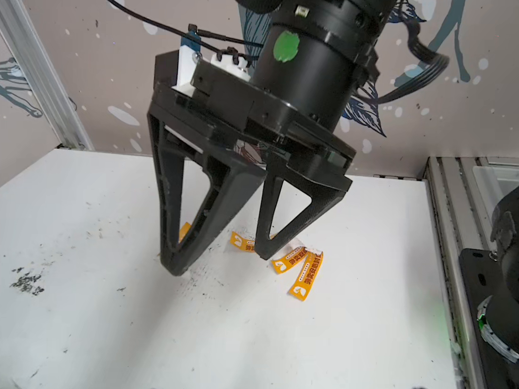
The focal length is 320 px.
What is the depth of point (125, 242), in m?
0.434
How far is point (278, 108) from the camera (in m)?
0.136
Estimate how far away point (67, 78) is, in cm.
61.3
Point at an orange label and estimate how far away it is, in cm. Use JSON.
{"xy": [308, 273], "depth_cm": 37.5}
